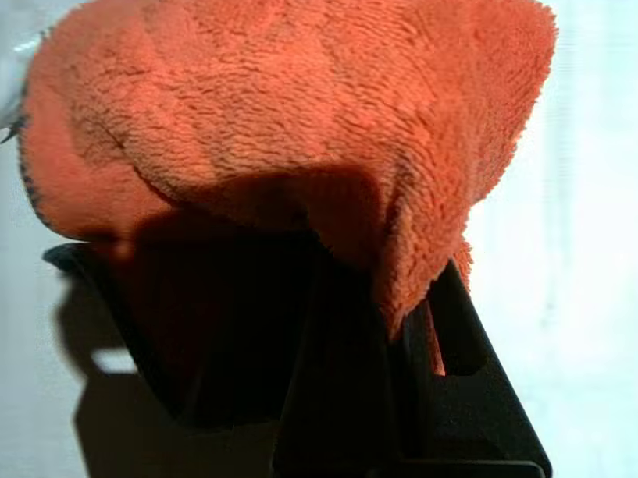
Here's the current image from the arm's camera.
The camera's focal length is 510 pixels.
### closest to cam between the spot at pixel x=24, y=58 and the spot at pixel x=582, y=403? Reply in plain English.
That would be the spot at pixel x=24, y=58.

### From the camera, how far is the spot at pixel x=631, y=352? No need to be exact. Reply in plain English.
The depth is 0.17 m.

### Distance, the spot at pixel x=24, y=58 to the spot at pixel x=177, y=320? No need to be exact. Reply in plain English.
Roughly 0.08 m.

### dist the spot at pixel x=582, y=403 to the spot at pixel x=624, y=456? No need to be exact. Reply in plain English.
Close to 0.03 m.

